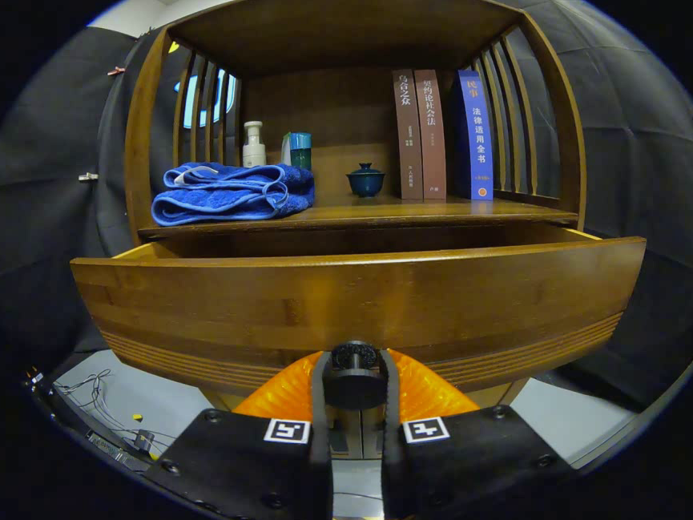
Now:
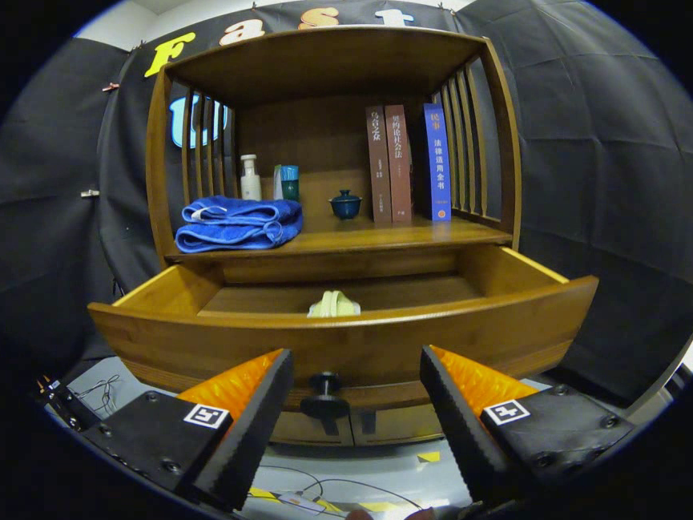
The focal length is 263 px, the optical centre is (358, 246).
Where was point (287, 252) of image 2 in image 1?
[292, 223]
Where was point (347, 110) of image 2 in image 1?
[369, 81]
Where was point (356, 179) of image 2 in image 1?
[380, 153]
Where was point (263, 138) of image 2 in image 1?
[273, 110]
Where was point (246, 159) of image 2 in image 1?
[250, 125]
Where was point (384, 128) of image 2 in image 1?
[415, 92]
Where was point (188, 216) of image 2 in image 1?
[171, 181]
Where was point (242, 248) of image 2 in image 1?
[233, 219]
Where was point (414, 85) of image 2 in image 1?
[443, 57]
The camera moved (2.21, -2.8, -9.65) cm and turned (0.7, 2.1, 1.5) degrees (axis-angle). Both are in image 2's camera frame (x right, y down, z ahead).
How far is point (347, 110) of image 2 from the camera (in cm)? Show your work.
Match in image 1: (369, 81)
Lens distortion: too large to triangulate
Depth: about 59.0 cm
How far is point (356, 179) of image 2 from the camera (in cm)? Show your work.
Match in image 1: (380, 153)
Lens distortion: too large to triangulate
Depth: about 64.2 cm
